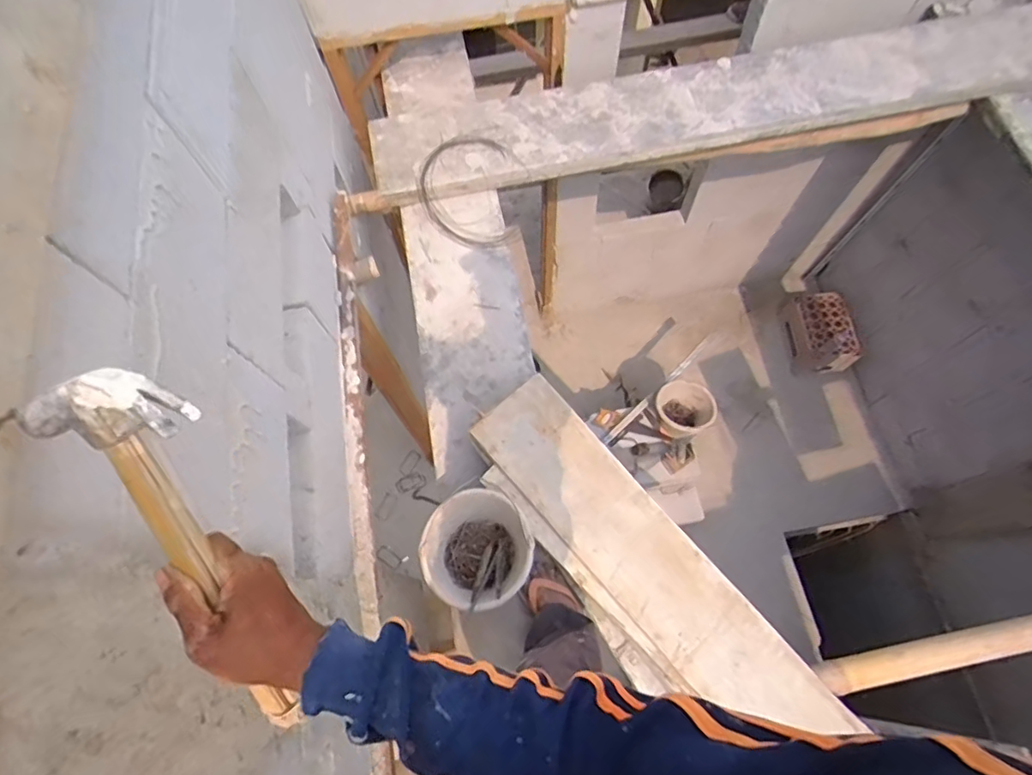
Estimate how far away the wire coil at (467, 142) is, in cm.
178.2
